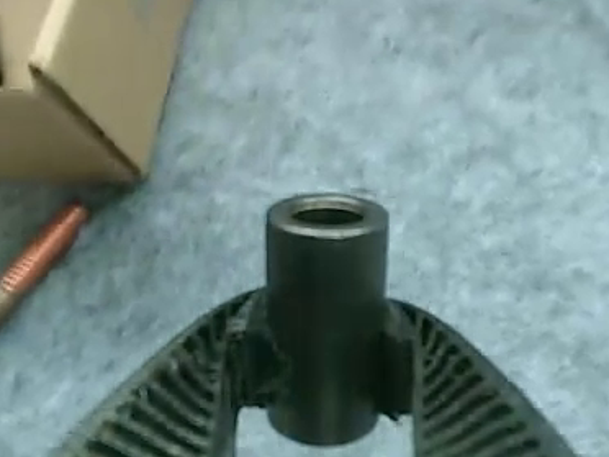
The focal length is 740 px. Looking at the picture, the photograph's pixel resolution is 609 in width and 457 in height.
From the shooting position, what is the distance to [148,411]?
3.72 inches

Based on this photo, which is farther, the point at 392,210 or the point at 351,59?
the point at 351,59

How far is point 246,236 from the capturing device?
196 mm

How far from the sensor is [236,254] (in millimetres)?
195

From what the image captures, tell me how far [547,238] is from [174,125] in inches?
4.30

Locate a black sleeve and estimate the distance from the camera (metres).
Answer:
[326,272], 0.106 metres

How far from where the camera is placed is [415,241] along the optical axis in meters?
0.183

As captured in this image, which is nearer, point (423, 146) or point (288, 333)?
point (288, 333)

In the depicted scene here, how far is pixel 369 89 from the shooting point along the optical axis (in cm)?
20.3

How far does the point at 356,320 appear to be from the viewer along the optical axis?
0.359 feet

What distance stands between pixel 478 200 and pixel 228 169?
69 millimetres

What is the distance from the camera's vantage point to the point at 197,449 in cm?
9.1

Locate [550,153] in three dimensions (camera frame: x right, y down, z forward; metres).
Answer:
(0.063, -0.019, 0.182)

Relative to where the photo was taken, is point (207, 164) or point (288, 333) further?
point (207, 164)

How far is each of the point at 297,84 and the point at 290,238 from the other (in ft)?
0.364

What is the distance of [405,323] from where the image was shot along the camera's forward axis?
0.378 ft

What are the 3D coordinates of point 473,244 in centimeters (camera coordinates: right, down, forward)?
(4.1, 0.4, 17.9)
